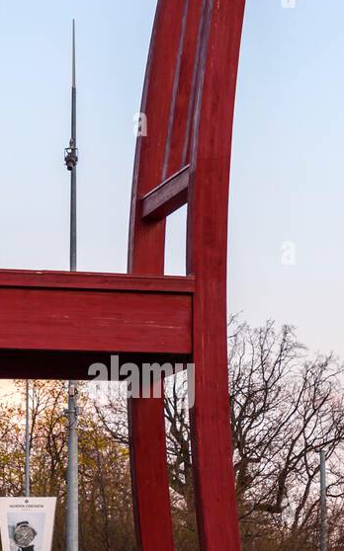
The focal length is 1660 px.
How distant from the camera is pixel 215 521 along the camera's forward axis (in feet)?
54.2

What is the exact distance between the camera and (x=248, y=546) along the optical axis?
49820mm

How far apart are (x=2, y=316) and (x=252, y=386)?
3867cm

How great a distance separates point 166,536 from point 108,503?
33295 mm

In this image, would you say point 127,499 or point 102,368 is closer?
point 102,368

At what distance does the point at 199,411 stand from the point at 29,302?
2.04 meters

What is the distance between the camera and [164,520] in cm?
1882

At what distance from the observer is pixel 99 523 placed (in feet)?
168

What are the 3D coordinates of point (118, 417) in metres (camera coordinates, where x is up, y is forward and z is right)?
(-4.55, 53.19, -1.73)

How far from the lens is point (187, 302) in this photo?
652 inches

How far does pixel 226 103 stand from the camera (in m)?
17.2

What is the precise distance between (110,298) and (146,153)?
3.52m

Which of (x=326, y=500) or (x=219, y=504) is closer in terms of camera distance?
(x=219, y=504)

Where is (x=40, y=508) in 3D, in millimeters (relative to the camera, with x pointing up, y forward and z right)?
(-4824, 34156, -2742)

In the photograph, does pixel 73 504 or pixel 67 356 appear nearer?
pixel 67 356

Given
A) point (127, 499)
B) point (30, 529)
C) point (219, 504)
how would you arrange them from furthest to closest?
point (127, 499), point (30, 529), point (219, 504)

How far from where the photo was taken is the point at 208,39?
17321 millimetres

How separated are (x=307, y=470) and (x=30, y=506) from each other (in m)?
23.2

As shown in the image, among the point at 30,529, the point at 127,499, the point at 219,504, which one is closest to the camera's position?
the point at 219,504

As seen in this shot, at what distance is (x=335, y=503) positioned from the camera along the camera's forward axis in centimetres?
5608

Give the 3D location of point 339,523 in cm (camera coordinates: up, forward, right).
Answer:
(-824, 5468, 557)

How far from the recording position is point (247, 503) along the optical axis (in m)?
52.5

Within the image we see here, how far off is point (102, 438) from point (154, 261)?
119 feet
